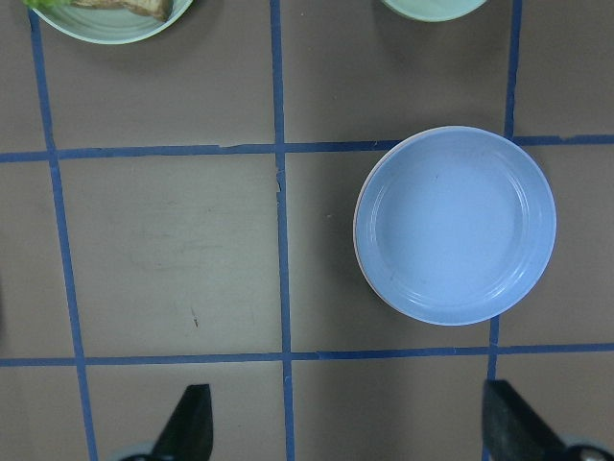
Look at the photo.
1. how far till the fingertips are even with the white plate at (455,218)
[centimeters] Round it.
33 centimetres
2. Could you tell me the side and height adjustment to line the gripper up with the white plate at (455,218), in centimeters? Round it.
Right 14 centimetres; up 4 centimetres
